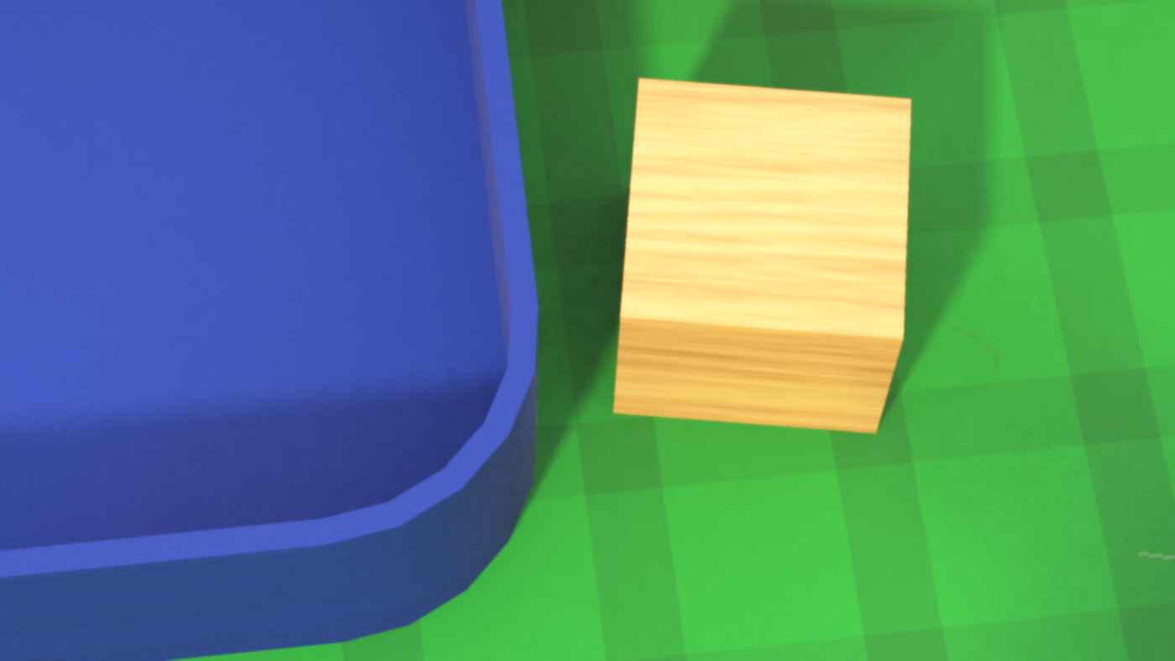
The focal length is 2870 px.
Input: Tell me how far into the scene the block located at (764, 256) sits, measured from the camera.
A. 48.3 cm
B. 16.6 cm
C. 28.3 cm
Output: A
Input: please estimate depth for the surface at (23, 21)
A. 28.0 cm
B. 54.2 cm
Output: B
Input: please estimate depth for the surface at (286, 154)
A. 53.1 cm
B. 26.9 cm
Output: A
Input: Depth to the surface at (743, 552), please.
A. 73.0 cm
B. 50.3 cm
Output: B
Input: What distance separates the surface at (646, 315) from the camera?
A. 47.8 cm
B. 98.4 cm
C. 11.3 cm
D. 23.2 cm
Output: A
